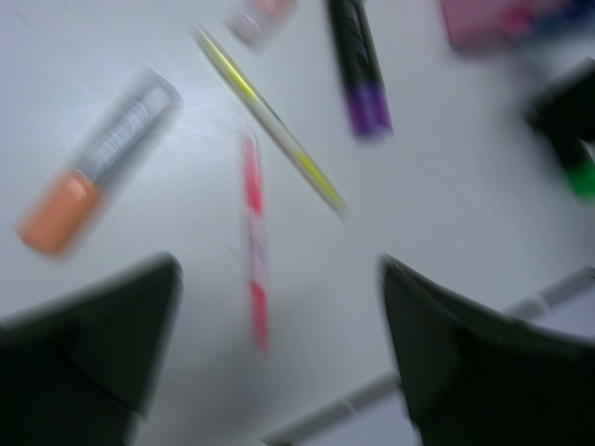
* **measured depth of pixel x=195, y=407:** 0.231 m
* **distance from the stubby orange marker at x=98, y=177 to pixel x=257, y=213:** 0.094 m
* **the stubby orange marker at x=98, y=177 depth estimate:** 0.199 m
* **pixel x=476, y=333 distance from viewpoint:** 0.074 m
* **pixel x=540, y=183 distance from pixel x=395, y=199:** 0.165 m
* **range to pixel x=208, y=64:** 0.230 m
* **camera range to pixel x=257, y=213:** 0.235 m
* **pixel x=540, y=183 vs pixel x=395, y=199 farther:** pixel x=540, y=183
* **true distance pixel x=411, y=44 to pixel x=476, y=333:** 0.274 m
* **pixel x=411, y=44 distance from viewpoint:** 0.285 m
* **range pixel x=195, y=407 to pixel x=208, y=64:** 0.218 m
